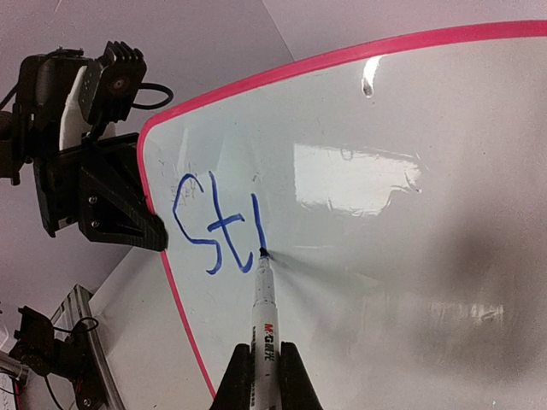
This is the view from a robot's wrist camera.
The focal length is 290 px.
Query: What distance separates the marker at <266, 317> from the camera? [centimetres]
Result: approx. 10.5 centimeters
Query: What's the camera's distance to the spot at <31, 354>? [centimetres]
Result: approx. 29.9 centimeters
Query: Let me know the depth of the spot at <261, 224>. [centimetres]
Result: approx. 13.7 centimeters
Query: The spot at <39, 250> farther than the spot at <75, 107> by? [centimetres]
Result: approx. 30.5 centimeters
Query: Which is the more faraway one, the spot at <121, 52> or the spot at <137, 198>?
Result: the spot at <137, 198>
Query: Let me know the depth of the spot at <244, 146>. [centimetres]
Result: approx. 13.0 centimeters
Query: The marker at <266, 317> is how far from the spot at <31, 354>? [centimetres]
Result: approx. 43.7 centimeters
